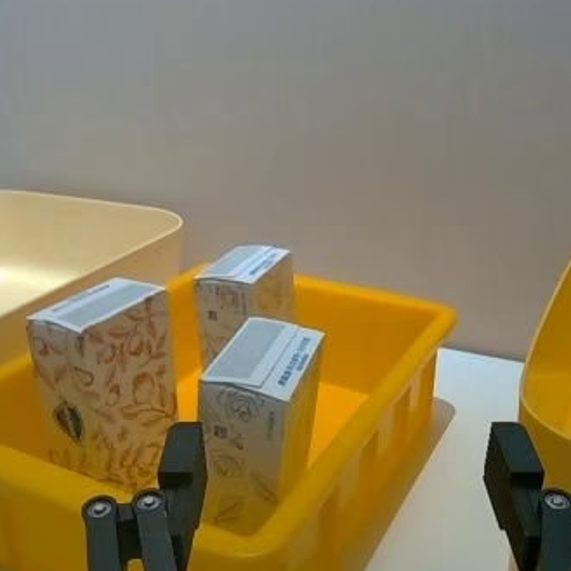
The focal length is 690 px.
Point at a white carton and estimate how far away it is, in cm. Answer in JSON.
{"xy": [101, 344], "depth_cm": 30.6}
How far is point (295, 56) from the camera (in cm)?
49.4
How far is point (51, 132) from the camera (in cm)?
60.6
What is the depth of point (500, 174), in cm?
46.8
